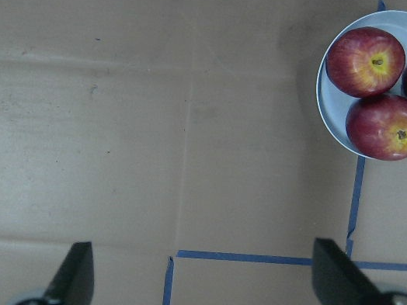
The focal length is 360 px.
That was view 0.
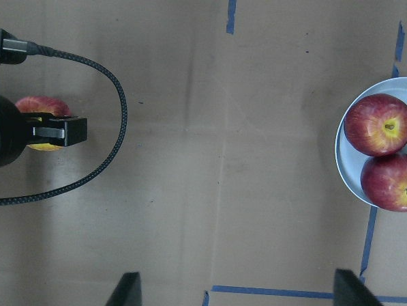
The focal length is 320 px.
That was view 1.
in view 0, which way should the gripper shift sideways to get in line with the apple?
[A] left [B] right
B

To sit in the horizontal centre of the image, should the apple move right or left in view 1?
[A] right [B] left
B

